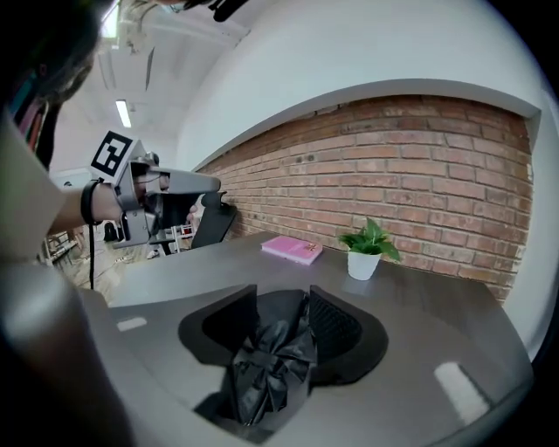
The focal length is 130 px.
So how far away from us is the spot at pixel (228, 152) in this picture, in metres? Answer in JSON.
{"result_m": 1.142}
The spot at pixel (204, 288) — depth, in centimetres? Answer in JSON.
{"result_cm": 31.1}
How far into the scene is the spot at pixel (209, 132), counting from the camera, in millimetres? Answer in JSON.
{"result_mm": 1135}
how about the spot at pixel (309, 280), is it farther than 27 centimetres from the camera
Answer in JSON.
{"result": true}
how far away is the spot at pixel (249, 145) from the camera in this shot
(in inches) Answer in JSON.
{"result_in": 35.9}
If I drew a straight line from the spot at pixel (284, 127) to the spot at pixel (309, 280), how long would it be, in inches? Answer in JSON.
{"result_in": 31.5}
